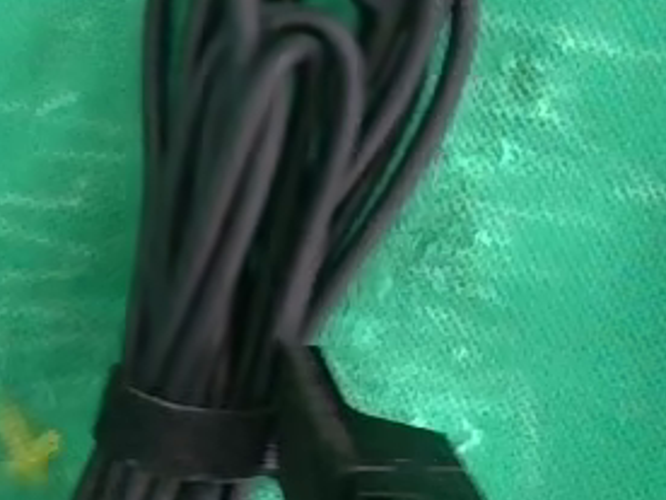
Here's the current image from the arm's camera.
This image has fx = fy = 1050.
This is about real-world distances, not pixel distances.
Going straight from the point at (481, 54) to the point at (20, 336) covers 3.5 inches.
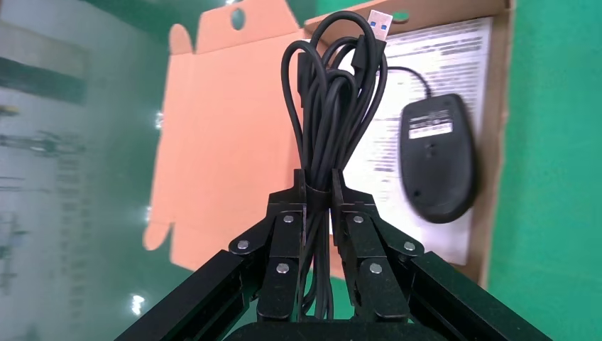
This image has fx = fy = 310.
Going straight from the point at (562, 215) to the point at (269, 163) covers 9.8 inches.
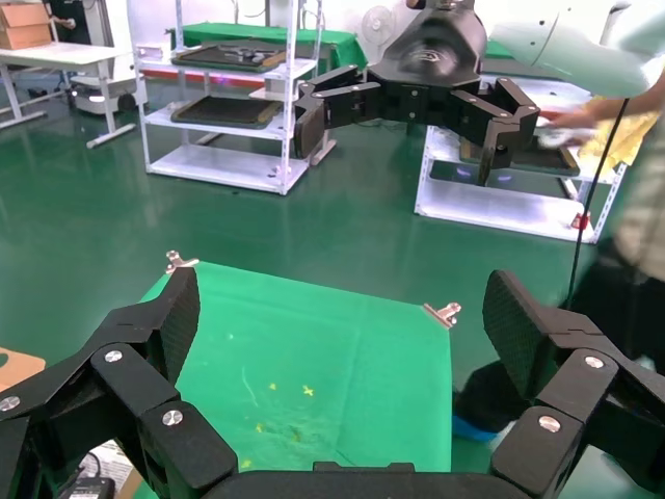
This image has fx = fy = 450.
Going straight from the point at (338, 335) to the point at (33, 138) covers 137.2 inches.
